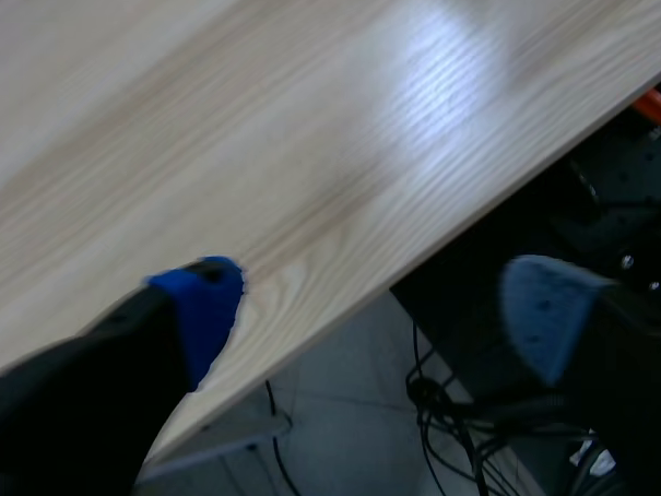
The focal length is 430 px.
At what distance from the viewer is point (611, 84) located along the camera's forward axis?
200mm

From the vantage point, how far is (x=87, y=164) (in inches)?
10.59

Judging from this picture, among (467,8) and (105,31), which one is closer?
(467,8)

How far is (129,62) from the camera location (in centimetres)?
28.4

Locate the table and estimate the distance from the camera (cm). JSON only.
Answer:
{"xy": [259, 127], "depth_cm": 24.4}

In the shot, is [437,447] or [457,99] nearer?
[457,99]

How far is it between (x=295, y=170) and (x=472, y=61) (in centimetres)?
10.8

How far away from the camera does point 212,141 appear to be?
250 mm

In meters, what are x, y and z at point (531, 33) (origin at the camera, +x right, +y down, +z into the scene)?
(0.103, -0.110, 0.218)

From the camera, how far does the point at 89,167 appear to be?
0.879ft

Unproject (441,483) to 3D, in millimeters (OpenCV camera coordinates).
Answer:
(213, 451, 802)

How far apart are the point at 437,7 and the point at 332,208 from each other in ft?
0.419

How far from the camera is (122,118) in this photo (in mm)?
272

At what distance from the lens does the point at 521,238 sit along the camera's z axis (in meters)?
0.406

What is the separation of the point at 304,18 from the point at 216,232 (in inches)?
5.46

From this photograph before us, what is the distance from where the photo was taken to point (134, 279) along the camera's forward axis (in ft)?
0.779

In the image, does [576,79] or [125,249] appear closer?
[576,79]

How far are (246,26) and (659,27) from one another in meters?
0.221
